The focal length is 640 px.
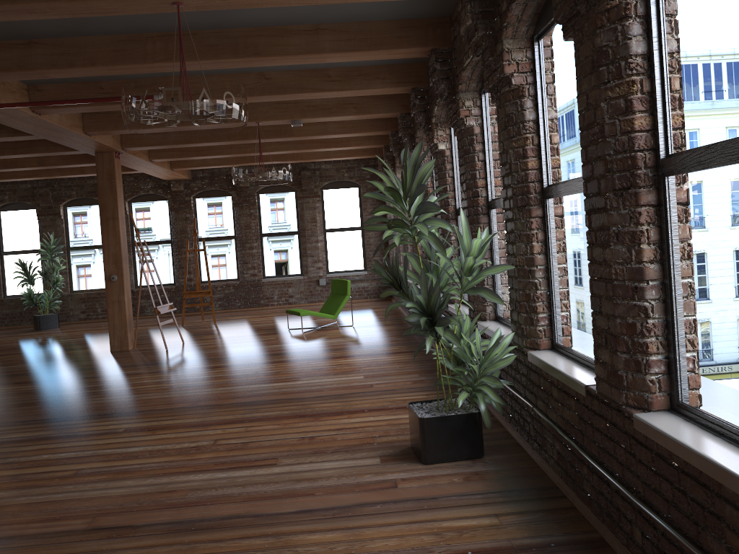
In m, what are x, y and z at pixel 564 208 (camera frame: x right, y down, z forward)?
(1.15, -0.23, 3.77)

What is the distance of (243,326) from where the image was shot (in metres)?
11.9

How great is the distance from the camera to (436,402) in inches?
178

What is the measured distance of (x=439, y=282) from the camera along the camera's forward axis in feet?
13.4

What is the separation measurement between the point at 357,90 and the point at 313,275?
8196 millimetres

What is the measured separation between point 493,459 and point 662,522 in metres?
1.77

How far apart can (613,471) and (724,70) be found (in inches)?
70.8

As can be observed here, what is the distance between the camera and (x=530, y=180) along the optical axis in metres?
4.10

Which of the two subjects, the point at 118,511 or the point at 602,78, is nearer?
the point at 602,78

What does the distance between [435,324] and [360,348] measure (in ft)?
15.1

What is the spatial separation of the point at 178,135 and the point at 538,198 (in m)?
2.55

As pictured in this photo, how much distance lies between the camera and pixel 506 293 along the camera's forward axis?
17.1ft

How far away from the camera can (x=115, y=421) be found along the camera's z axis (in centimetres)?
575

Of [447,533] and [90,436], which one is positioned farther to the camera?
[90,436]

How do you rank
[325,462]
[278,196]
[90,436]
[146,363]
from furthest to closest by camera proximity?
[278,196], [146,363], [90,436], [325,462]

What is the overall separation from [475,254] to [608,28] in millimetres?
1599

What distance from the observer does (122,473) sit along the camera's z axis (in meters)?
4.38

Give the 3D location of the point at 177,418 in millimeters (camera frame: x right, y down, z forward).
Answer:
(-1723, 1528, 5726)

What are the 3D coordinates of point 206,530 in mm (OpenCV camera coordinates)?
(-870, 1507, 3403)

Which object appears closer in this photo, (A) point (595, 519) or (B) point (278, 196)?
(A) point (595, 519)

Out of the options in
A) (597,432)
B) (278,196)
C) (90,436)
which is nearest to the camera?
(597,432)

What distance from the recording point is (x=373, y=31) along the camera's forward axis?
562 centimetres

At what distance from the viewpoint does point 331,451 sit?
4.53 meters
